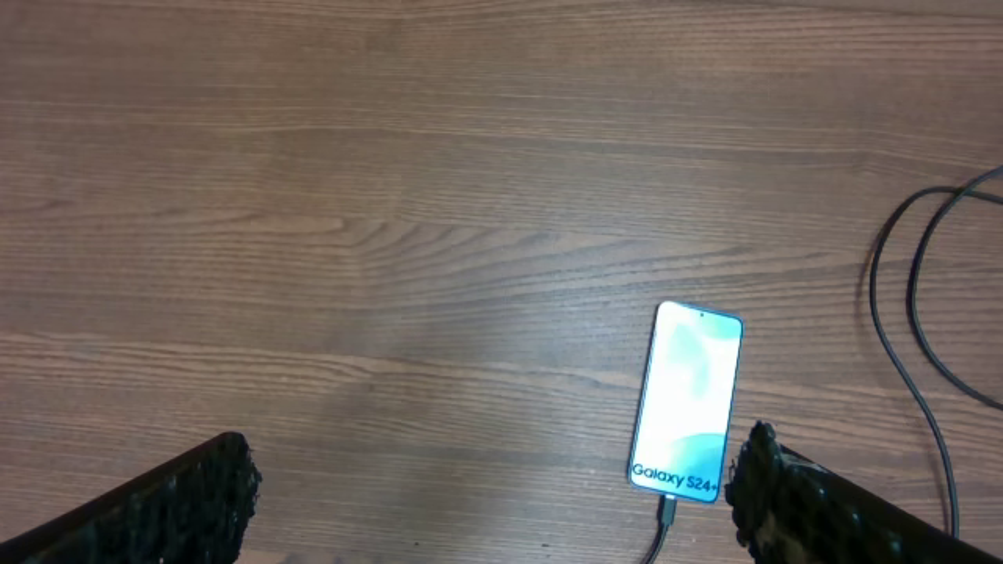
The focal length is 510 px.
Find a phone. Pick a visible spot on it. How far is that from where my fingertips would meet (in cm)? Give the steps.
Where the fingertips would meet: at (497, 463), depth ≈ 9.5 cm
Phone: at (684, 412), depth ≈ 42.9 cm
Ahead = object depth - fingertip depth = 42.9 - 9.5 = 33.4 cm
Right of the fingertips ≈ 15.4 cm
Down from the fingertips ≈ 7.6 cm
Total distance = √(ahead² + right² + down²) = √(33.4² + 15.4² + 7.6²) = 37.6 cm
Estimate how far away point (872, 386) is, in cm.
44.3
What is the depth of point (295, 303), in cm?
45.0
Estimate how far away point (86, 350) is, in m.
0.44
